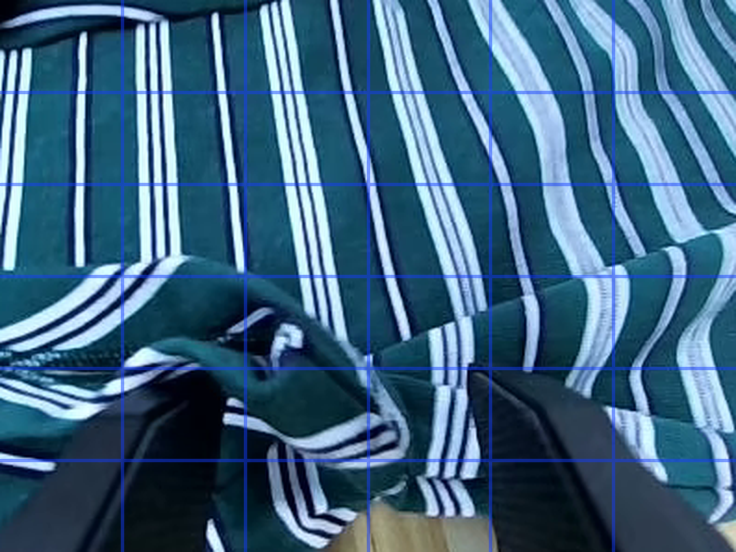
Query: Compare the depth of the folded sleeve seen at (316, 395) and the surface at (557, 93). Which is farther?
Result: the surface at (557, 93)
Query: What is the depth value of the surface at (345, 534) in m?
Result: about 0.119 m
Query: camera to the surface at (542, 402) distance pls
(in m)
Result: about 0.076 m
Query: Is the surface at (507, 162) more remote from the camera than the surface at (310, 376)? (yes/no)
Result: yes
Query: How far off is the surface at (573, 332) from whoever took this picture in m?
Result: about 0.126 m
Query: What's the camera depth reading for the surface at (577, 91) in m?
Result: about 0.173 m
